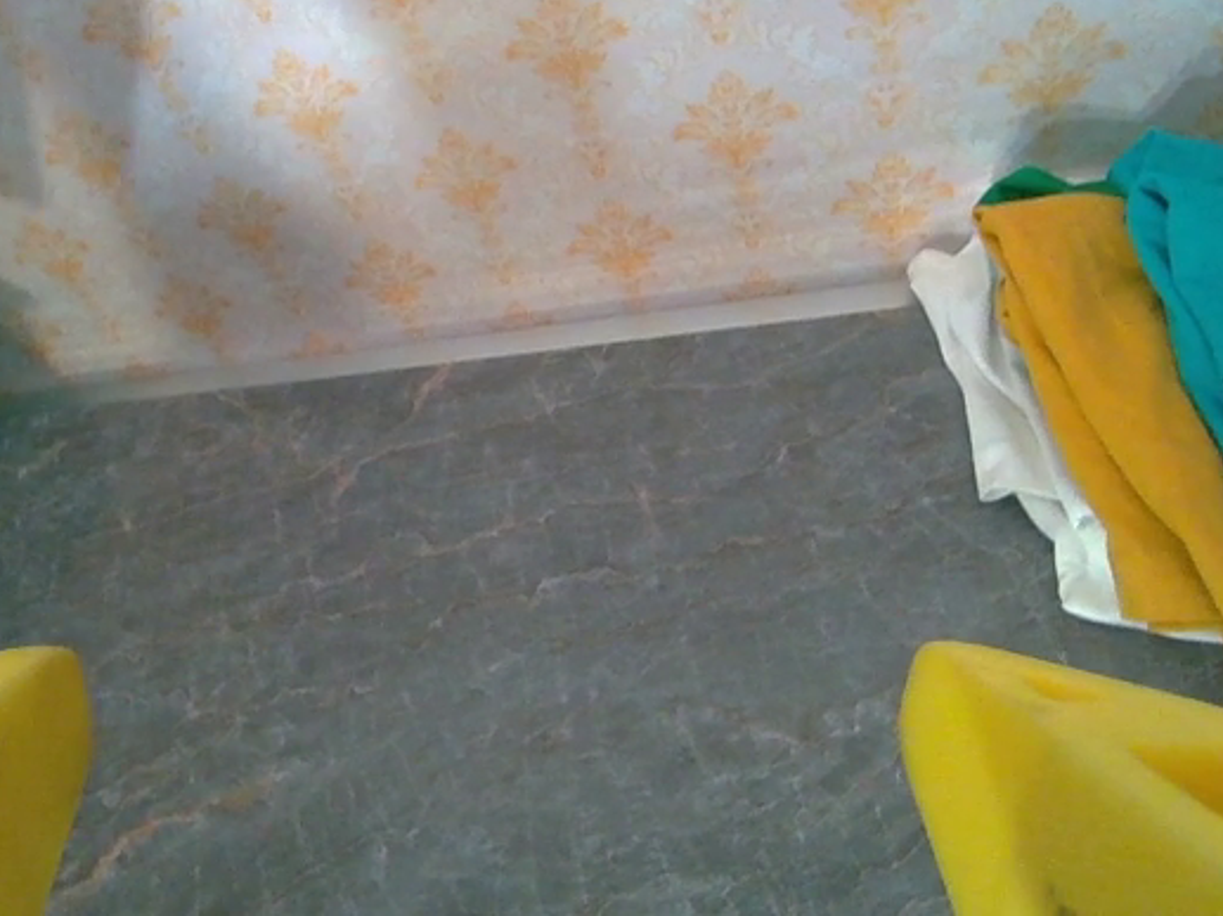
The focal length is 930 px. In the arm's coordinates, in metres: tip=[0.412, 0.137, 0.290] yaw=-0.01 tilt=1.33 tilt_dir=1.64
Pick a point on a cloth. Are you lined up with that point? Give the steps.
Cloth: pixel (1077, 301)
Where the gripper would land, going straight down: below the image
Gap right in the image ≈ 0.173 m
Gap up in the image ≈ 0.230 m
Image right, in the arm's axes = (cos(yaw), sin(yaw)) = (cos(-0.01), sin(-0.01)) = (1.000, -0.010)
Image up, in the arm's axes = (-sin(yaw), cos(yaw)) = (0.010, 1.000)
Move = gap right × image right + gap up × image up = 0.173 × (1.000, -0.010) + 0.230 × (0.010, 1.000) = (0.175, 0.228) m
Goal = tip + move = (0.412, 0.137) + (0.175, 0.228) = (0.587, 0.365) m
Length of the move = √(0.175² + 0.228²) = 0.287 m
Lined up (within 0.02 m)? 0.287 ≥ 0.02, so no
